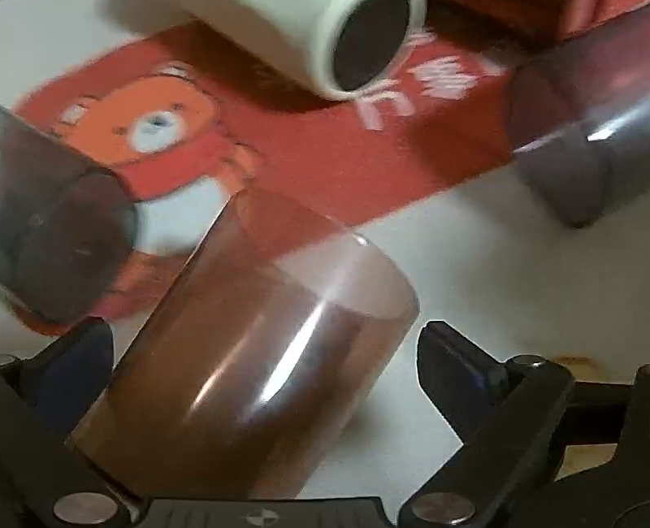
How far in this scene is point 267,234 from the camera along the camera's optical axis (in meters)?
0.140

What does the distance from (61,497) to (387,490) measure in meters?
0.141

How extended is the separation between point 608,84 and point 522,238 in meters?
0.069

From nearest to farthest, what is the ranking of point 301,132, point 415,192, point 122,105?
point 415,192, point 301,132, point 122,105

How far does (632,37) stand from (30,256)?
0.229 meters

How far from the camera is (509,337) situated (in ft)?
0.683

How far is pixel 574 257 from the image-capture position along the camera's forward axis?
0.220 m

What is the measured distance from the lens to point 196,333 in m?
0.131

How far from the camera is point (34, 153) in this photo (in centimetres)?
20.7

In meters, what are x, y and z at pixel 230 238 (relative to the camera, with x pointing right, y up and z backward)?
(-0.022, 0.006, -0.141)

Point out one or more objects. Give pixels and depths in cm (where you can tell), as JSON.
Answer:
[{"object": "clear brown cup", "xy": [250, 367]}, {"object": "purple cup", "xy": [631, 115], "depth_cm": 18.1}]

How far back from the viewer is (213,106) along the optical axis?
0.944 feet

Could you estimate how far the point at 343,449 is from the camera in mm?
196

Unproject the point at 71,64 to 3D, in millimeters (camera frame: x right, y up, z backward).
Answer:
(-151, 117, -327)

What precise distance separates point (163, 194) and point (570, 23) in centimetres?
20.2

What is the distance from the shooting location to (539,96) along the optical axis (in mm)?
195

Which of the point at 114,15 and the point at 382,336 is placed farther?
the point at 114,15

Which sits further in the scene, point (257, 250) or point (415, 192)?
point (415, 192)
